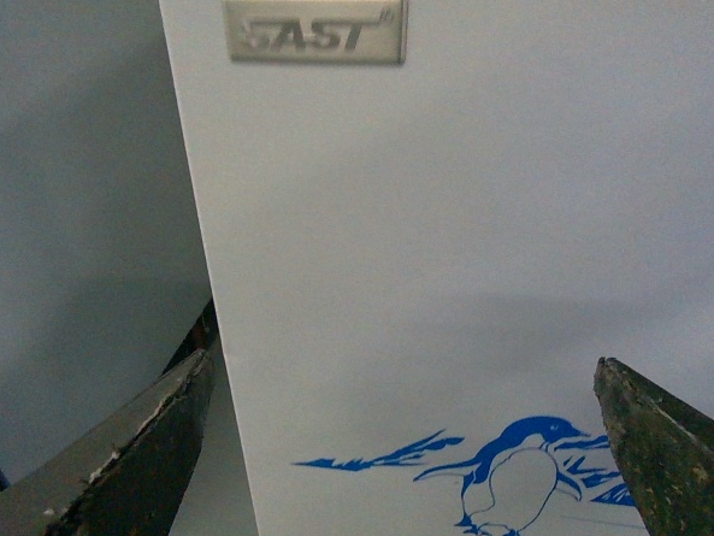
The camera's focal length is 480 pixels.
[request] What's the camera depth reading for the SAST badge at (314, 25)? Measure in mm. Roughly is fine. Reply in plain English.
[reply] I'd say 178 mm.
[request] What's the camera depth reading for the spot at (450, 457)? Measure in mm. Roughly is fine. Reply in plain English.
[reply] I'd say 290 mm.
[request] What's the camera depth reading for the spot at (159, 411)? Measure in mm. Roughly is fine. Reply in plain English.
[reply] I'd say 79 mm.
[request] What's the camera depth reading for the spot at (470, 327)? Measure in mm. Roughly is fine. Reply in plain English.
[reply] I'd say 238 mm.
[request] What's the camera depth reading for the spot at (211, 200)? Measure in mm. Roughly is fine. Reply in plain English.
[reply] I'd say 222 mm.
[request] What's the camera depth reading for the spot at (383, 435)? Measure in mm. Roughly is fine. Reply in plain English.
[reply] I'd say 289 mm.
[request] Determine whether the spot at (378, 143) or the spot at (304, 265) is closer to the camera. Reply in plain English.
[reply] The spot at (378, 143), I think.
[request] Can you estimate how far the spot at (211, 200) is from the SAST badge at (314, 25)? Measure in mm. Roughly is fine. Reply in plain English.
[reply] I'd say 89 mm.
